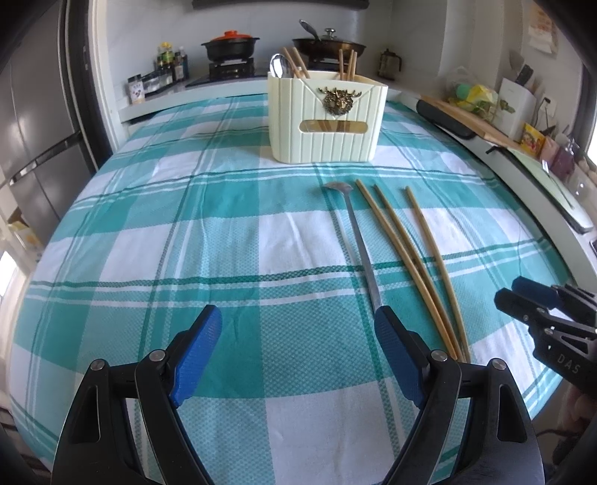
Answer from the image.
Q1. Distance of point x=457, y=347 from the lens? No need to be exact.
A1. 14 centimeters

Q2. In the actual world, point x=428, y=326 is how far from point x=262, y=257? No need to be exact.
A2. 15 centimeters

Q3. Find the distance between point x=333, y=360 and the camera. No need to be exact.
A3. 14 centimeters

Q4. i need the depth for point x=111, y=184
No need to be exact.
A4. 29 centimeters

